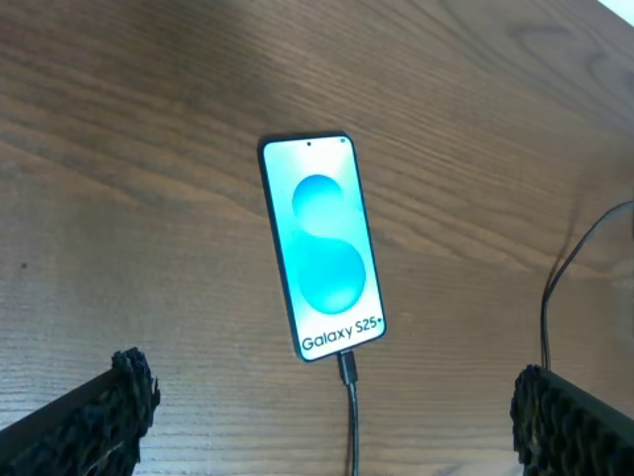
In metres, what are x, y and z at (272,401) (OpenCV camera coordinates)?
(-0.030, 0.113, 0.297)

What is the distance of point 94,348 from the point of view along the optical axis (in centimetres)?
25.0

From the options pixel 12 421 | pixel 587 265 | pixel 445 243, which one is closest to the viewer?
pixel 12 421

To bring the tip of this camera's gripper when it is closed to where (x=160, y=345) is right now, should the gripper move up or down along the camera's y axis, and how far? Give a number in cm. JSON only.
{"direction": "down", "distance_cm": 3.2}

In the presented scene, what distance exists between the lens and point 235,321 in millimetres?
288

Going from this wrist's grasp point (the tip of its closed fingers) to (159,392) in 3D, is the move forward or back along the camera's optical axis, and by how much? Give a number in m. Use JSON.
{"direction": "forward", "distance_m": 0.169}

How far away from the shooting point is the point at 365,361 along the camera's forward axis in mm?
333

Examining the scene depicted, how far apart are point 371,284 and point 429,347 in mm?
88

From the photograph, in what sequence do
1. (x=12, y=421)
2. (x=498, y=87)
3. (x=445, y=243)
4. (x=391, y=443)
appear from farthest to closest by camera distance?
1. (x=498, y=87)
2. (x=445, y=243)
3. (x=391, y=443)
4. (x=12, y=421)

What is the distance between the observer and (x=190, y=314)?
27.6cm

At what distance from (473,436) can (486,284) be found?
5.46 inches

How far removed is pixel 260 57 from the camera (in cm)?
30.6

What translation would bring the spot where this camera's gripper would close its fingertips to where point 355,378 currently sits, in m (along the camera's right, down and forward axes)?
(0.027, 0.072, 0.227)

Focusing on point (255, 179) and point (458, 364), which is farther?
point (458, 364)

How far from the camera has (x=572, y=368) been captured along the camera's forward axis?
0.454 meters

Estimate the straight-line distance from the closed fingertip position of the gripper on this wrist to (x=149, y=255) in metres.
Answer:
0.202

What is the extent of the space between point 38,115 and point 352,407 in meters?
0.279

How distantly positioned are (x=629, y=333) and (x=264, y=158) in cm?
50.6

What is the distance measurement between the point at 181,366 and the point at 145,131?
0.485 feet

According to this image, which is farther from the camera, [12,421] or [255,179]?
[255,179]

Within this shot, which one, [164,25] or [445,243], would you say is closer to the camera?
[164,25]

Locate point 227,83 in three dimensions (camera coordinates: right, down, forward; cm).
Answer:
(-6.0, -10.5, 29.4)

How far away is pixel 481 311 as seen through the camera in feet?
1.294

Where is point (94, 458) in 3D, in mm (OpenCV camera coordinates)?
(-41, 41, 80)

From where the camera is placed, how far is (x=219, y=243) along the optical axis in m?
0.286

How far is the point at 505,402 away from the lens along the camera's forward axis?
40.3 centimetres

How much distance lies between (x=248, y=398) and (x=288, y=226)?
0.119 metres
